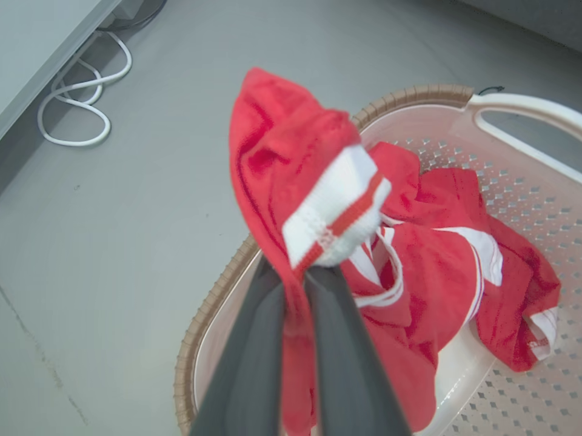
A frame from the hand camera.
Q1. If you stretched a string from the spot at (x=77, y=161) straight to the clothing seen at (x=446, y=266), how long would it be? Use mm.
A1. 517

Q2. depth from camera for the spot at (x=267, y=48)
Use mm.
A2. 430

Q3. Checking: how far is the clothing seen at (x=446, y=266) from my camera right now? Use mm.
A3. 184

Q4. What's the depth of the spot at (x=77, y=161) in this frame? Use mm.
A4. 456

